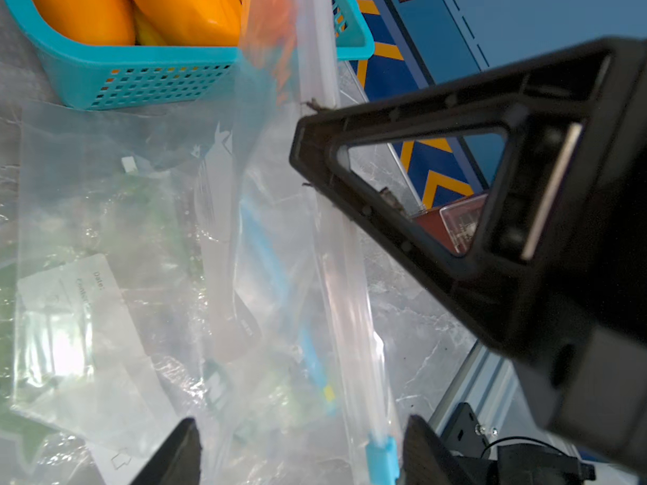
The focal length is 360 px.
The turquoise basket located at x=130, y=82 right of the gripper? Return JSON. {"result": false}
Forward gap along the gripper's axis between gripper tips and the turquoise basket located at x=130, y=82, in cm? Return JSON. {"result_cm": 22.7}
